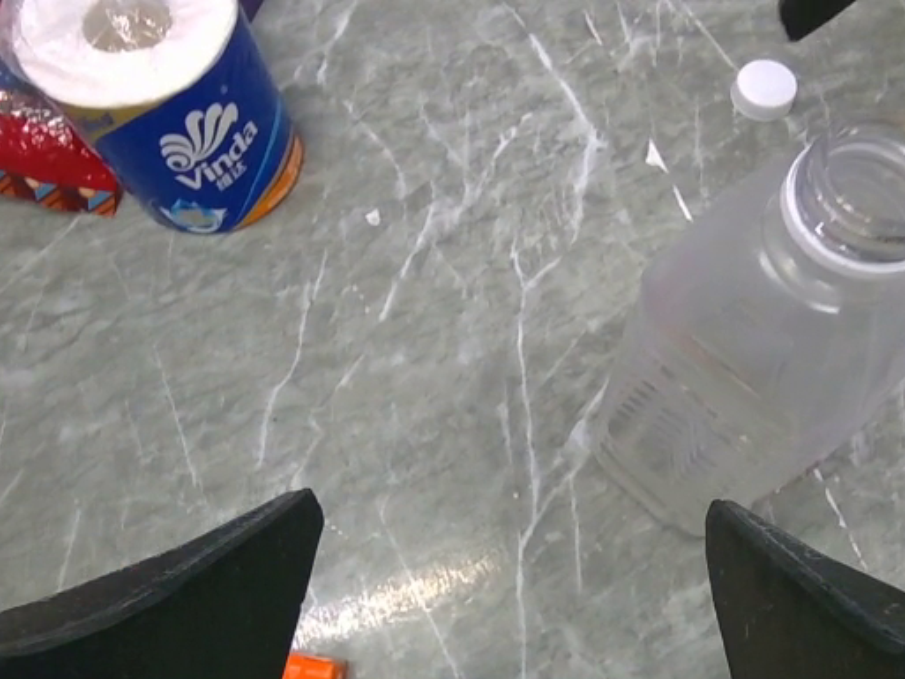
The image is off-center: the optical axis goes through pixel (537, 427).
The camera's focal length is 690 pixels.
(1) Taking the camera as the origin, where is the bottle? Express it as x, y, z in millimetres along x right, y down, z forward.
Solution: [63, -27, 182]
